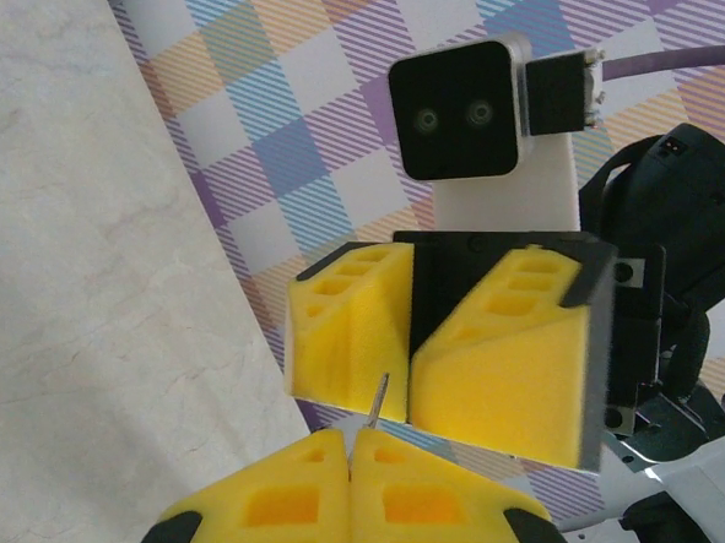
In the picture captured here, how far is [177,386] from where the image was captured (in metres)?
0.460

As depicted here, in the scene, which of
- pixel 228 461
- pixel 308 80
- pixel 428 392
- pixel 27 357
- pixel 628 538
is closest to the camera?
pixel 428 392

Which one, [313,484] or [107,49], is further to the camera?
[107,49]

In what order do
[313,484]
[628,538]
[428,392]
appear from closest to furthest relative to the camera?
[313,484] < [428,392] < [628,538]

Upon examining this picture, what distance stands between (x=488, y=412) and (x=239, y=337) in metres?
0.547

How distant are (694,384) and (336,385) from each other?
206 millimetres

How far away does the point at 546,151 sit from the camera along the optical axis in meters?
0.156

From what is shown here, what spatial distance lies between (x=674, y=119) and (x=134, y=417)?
693 mm

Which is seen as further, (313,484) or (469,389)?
(469,389)

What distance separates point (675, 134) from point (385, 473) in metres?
0.204

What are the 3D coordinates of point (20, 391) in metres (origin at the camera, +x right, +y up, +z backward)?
(-0.231, -0.081, -0.313)

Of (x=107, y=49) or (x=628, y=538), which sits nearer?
(x=628, y=538)

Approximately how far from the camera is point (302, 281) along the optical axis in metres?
0.135

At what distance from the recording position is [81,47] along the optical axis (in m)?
0.529

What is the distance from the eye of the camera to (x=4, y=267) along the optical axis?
0.337 m

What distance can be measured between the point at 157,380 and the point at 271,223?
13.04 inches

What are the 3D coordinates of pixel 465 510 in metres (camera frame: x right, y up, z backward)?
(0.014, -0.032, -0.064)

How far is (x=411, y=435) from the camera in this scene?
745 mm

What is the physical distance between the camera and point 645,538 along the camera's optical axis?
0.408 meters

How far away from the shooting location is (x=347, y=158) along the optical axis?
682 mm

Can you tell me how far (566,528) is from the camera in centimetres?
72.9

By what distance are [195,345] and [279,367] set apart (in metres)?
0.178

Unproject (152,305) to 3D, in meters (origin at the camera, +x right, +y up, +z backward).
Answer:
(-0.210, -0.034, -0.474)
